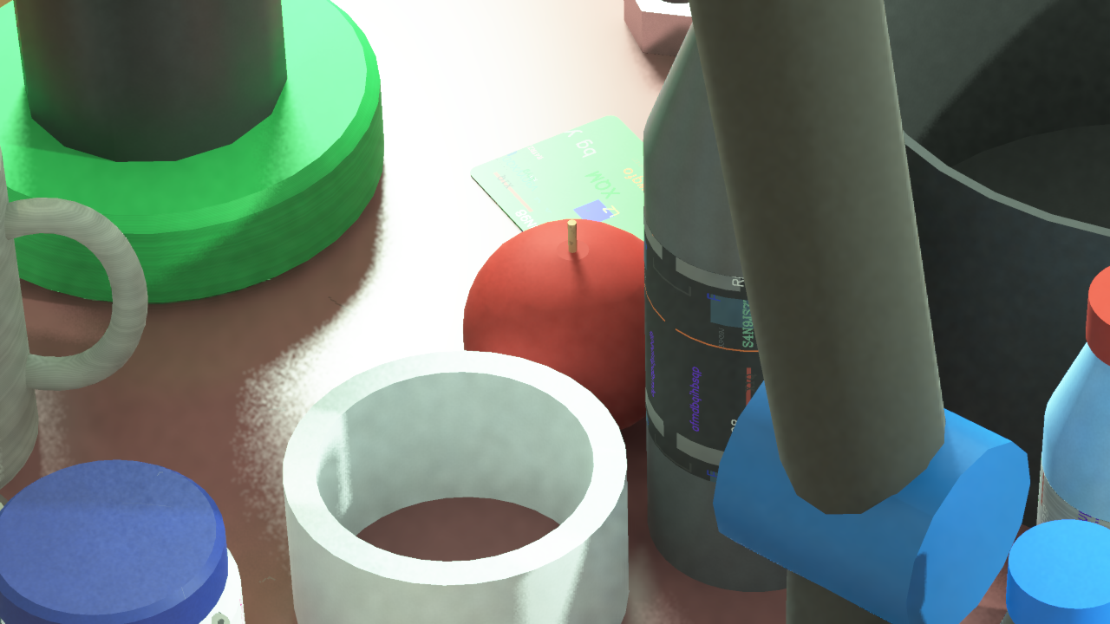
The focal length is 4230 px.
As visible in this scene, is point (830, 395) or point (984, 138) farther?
point (984, 138)

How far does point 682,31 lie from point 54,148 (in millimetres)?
212

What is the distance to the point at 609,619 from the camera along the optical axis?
1162 millimetres

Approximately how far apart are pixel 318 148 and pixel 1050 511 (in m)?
0.291

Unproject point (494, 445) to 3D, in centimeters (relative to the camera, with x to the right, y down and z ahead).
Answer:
(-1.7, 3.8, 119.9)

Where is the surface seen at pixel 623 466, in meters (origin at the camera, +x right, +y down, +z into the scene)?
(0.019, 0.042, 1.152)

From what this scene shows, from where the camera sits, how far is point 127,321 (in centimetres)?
120.3

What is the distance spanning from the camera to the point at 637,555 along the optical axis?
1.194m

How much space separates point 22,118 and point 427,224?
0.129m

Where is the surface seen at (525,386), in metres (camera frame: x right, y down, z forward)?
(-0.008, 0.021, 1.179)

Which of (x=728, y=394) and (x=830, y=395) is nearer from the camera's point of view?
(x=830, y=395)

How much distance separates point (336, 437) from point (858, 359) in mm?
236

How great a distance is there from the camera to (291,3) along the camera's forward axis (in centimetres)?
133.7

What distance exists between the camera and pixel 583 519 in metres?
1.136

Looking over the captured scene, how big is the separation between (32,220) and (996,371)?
0.889 ft

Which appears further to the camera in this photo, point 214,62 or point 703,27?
point 214,62

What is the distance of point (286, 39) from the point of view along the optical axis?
52.07 inches

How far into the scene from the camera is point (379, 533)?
47.37 inches

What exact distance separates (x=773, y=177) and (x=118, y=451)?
1.171ft

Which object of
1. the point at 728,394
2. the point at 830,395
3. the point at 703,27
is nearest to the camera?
the point at 703,27

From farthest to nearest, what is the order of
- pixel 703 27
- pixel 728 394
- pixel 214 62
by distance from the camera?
pixel 214 62, pixel 728 394, pixel 703 27

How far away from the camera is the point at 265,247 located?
1275mm

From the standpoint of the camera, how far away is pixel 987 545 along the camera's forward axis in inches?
41.18
